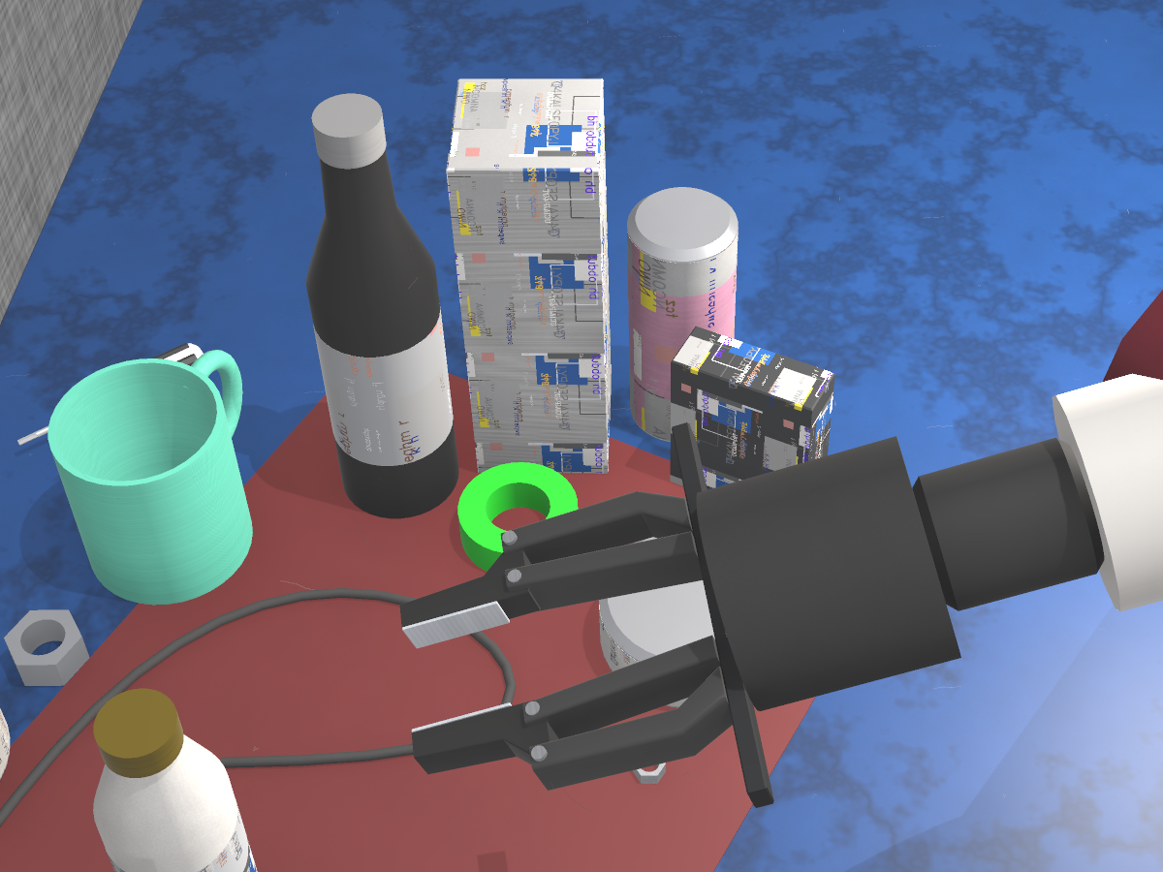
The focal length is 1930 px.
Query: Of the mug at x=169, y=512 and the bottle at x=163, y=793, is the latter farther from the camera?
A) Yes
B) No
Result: B)
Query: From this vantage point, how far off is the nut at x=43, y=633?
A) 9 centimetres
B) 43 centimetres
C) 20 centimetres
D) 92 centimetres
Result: D)
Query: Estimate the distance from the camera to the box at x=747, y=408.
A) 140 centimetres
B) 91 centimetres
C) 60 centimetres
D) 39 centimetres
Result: B)
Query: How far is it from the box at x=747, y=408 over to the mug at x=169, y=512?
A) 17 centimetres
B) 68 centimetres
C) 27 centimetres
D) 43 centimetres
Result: C)
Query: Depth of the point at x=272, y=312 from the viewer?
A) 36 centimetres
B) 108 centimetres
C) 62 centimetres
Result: B)
